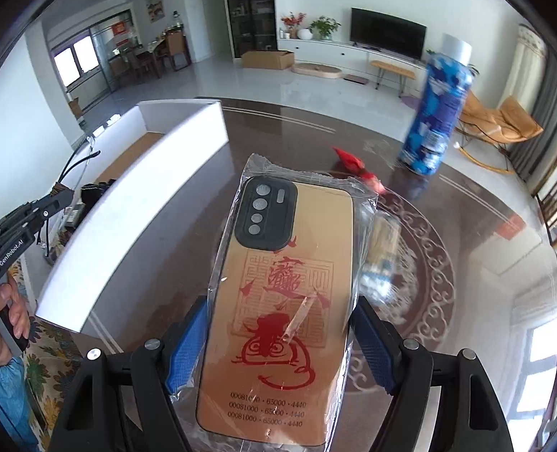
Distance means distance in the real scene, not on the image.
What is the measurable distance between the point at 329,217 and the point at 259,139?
383 mm

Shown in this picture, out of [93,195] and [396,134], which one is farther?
[396,134]

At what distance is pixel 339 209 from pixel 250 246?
5.5cm

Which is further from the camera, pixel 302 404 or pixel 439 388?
pixel 439 388

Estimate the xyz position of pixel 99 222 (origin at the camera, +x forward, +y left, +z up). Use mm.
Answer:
(258, 277, 12)

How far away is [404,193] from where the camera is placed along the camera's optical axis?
0.380 meters

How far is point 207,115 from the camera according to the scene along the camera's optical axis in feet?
1.217

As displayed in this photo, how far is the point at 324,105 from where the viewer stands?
1731mm

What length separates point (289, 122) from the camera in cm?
49.4

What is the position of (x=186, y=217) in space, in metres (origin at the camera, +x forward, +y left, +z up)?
(0.339, 0.150, 0.016)

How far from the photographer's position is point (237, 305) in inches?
3.96

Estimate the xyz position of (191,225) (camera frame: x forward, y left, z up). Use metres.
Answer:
(0.329, 0.137, 0.002)

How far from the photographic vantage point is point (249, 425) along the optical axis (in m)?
0.072

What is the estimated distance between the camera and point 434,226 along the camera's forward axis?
1.098 feet

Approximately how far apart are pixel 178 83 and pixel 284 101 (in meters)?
2.018

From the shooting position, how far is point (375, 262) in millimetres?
276

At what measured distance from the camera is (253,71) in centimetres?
245.2

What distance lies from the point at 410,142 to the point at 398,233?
0.213 m

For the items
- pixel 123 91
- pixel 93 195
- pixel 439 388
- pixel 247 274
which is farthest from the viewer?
pixel 123 91

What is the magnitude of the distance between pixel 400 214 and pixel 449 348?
0.806 ft

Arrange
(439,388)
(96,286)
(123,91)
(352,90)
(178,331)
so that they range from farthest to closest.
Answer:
(123,91)
(352,90)
(96,286)
(439,388)
(178,331)

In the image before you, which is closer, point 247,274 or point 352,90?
point 247,274

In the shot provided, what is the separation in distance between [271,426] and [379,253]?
264 millimetres
